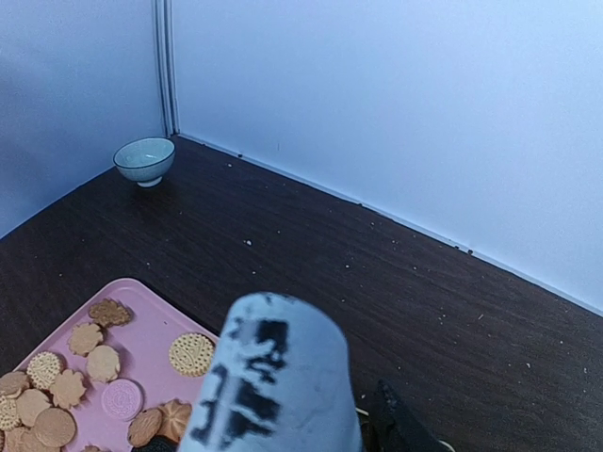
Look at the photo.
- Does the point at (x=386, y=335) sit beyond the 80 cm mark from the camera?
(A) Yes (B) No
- (B)
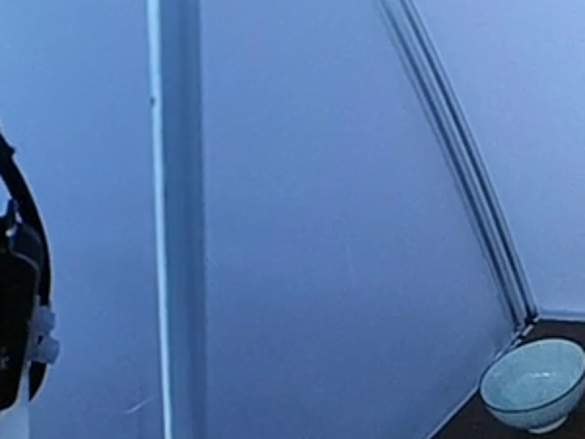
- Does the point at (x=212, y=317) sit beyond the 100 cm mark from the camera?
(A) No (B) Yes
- (A)
